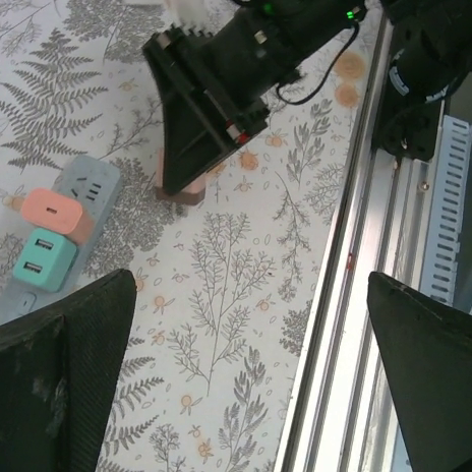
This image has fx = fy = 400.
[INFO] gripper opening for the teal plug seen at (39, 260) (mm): 41
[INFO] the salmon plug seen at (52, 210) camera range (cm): 29.8
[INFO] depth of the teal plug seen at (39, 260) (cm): 28.5
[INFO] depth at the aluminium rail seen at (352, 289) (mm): 393
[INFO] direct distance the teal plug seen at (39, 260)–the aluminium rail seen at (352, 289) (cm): 27.8
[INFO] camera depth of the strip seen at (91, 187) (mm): 350
